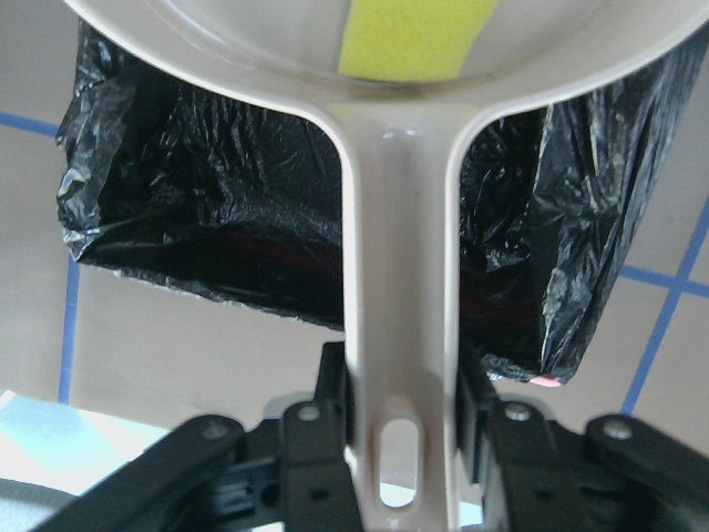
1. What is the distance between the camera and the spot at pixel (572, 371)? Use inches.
approx. 14 inches
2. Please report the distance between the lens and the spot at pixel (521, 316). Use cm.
approx. 36 centimeters
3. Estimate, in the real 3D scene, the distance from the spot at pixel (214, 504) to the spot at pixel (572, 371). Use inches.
approx. 12 inches
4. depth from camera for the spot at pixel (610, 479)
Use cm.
approx. 10 centimeters
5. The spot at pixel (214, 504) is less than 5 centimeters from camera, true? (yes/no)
no
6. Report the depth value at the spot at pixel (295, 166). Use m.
approx. 0.35 meters
